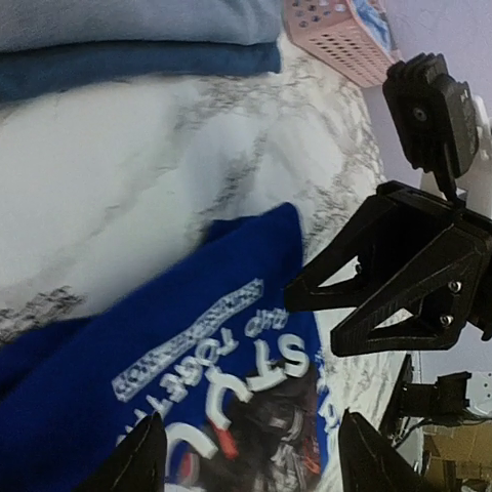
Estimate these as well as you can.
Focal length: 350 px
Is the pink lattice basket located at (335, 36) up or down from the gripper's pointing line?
up
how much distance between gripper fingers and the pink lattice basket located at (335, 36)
388 millimetres
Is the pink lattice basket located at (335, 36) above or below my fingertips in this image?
above
